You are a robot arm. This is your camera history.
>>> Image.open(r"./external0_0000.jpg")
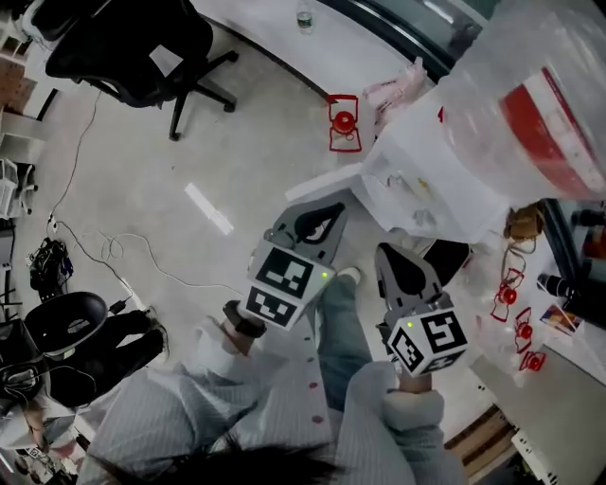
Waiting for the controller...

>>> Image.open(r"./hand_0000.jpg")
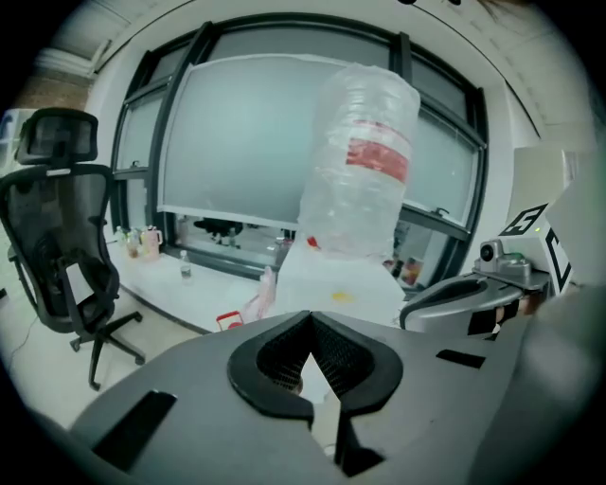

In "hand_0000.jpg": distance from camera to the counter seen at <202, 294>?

It's about 704 millimeters away.

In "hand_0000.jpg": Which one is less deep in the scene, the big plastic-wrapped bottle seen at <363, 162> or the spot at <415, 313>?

Closer: the spot at <415, 313>

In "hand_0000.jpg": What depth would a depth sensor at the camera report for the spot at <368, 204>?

Around 272 millimeters.

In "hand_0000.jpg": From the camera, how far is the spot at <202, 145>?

Its depth is about 750 millimeters.

